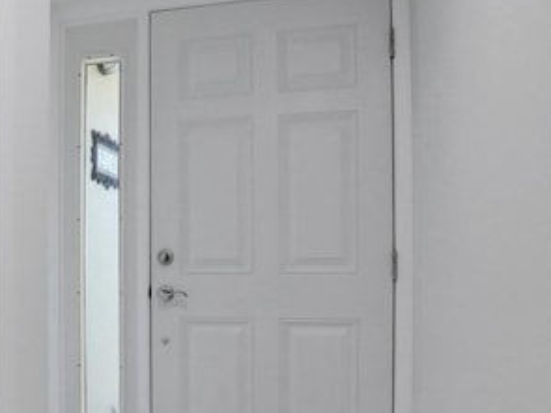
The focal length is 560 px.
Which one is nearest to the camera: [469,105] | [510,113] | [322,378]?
[510,113]

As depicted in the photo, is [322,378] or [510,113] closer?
[510,113]

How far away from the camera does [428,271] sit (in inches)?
74.8

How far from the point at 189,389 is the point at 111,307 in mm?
507

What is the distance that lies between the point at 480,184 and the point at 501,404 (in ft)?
1.48

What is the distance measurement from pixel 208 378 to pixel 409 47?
1560mm

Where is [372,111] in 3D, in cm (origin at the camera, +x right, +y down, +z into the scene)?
(37, -37, 237)

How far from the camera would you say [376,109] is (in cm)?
237

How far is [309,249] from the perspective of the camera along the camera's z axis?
2.32m

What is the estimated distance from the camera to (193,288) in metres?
2.33

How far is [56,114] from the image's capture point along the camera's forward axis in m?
2.45

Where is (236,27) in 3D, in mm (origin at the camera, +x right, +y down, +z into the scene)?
(-182, -746, 2459)

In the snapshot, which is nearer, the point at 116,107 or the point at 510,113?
the point at 510,113

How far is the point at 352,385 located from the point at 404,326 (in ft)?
1.03

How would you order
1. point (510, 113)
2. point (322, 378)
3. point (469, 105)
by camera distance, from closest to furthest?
point (510, 113)
point (469, 105)
point (322, 378)

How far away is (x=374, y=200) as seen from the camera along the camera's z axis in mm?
2325

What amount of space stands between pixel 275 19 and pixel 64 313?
5.11ft

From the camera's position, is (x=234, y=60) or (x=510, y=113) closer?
(x=510, y=113)

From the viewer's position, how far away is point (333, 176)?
2.35 metres

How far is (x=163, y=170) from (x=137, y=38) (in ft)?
1.99

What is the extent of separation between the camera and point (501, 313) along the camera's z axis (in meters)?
1.09

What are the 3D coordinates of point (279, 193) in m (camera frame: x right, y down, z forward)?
(0.00, -0.05, 2.35)

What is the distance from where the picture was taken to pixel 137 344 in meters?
2.31
